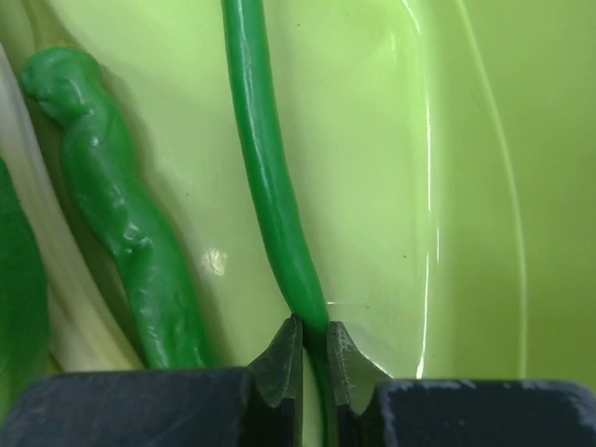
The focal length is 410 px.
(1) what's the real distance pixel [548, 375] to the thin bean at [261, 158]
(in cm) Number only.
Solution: 11.5
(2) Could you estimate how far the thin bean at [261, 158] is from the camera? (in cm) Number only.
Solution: 13.2
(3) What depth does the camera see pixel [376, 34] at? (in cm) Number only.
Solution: 16.9
